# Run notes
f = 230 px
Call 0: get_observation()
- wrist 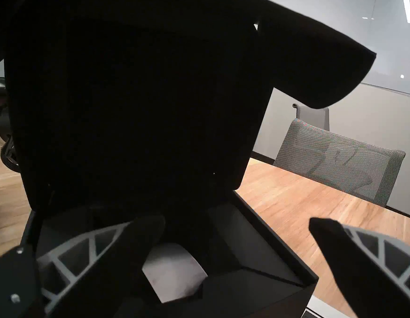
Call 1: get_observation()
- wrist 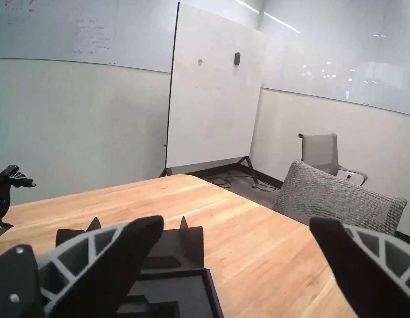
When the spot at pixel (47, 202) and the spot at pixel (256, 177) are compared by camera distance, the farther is the spot at pixel (256, 177).
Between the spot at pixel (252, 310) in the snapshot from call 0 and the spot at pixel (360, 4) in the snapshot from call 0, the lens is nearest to the spot at pixel (252, 310) in the snapshot from call 0.
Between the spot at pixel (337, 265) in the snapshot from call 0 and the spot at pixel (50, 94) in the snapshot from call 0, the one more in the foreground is the spot at pixel (337, 265) in the snapshot from call 0.
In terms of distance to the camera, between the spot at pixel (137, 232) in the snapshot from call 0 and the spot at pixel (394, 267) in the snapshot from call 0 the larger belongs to the spot at pixel (137, 232) in the snapshot from call 0.
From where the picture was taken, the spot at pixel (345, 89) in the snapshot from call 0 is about 15.0 cm away.
